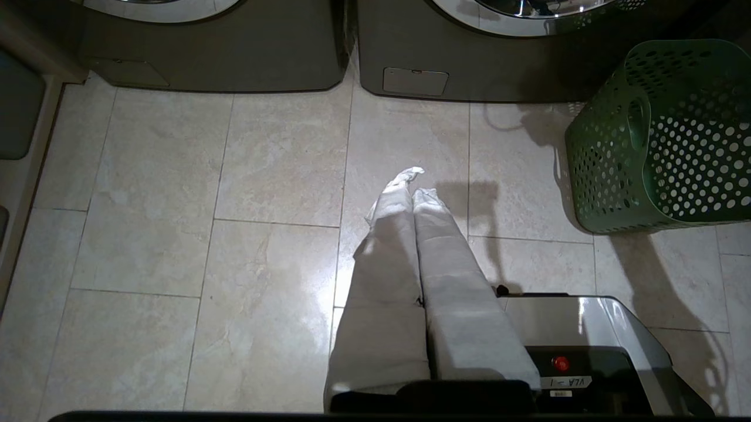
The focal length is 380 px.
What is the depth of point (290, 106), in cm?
110.8
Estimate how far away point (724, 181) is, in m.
0.833
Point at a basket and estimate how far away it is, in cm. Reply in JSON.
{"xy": [663, 135], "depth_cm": 100.2}
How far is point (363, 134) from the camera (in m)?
1.088
